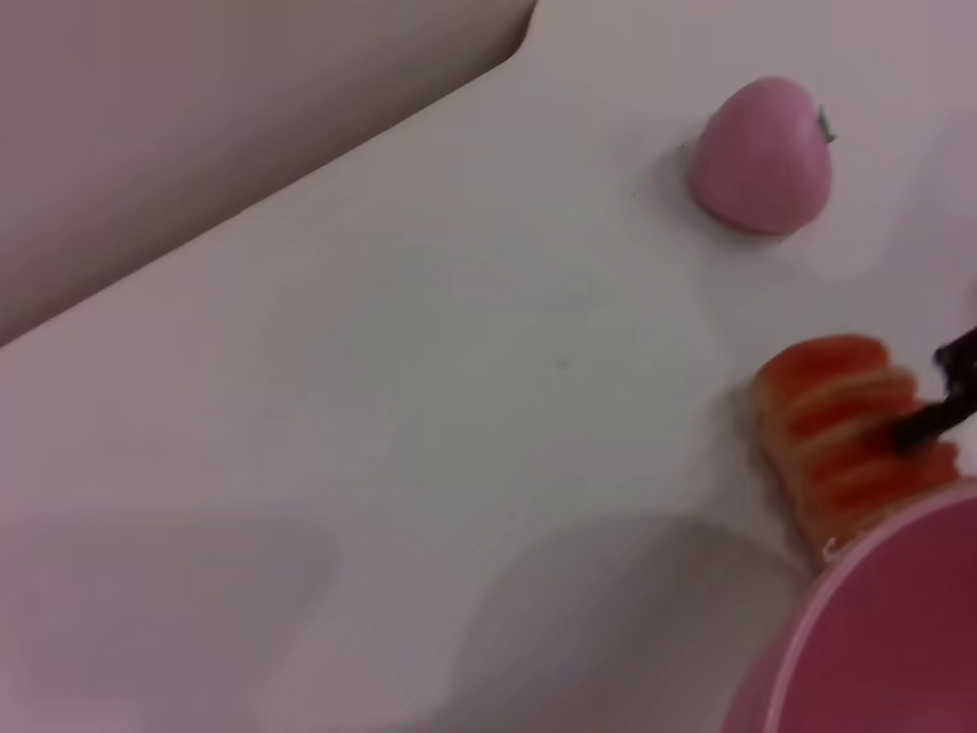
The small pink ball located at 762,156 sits 39.1 centimeters from the camera.
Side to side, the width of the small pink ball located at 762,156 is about 6.1 centimeters.
